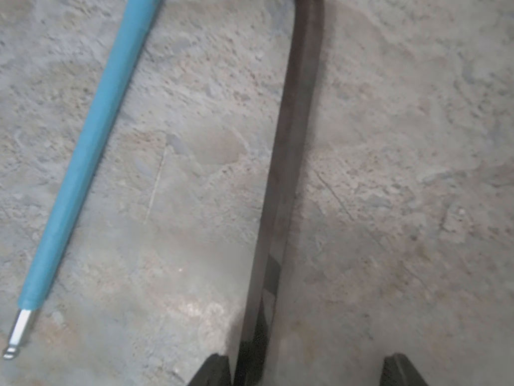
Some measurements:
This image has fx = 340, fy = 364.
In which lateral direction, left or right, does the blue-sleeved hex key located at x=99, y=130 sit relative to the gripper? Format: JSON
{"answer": "left"}
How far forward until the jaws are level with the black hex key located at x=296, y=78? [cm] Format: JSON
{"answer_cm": 3.2}
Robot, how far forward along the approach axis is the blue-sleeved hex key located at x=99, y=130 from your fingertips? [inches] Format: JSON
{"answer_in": 1.3}
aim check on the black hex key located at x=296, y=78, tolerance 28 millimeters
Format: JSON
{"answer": false}
